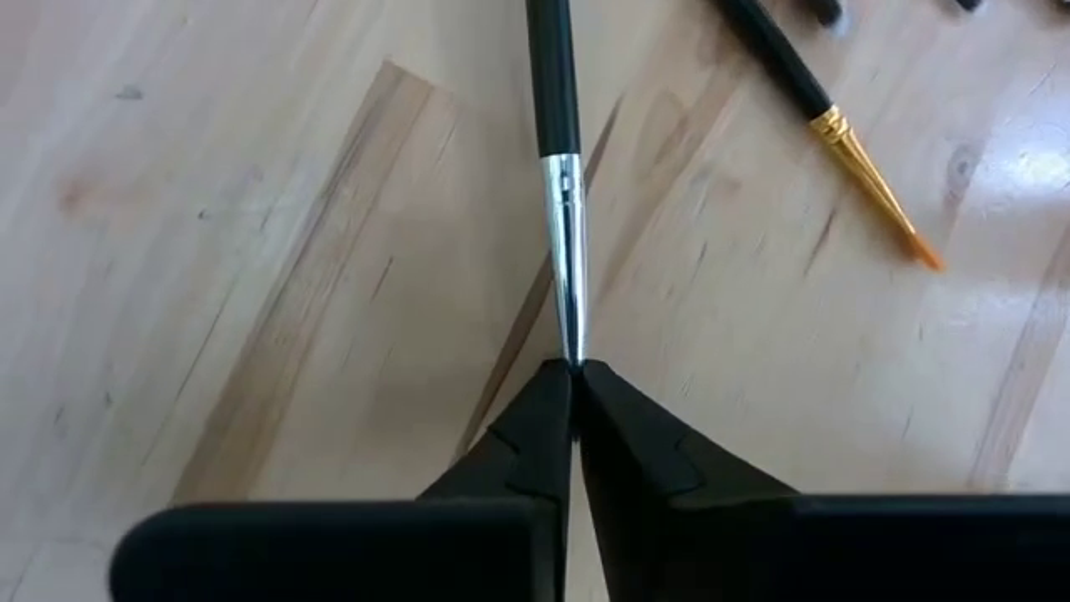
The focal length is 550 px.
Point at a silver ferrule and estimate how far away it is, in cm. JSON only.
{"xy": [562, 166], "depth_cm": 9.9}
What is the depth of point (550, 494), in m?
0.059
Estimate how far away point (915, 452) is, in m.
0.124
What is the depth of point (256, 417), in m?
0.094
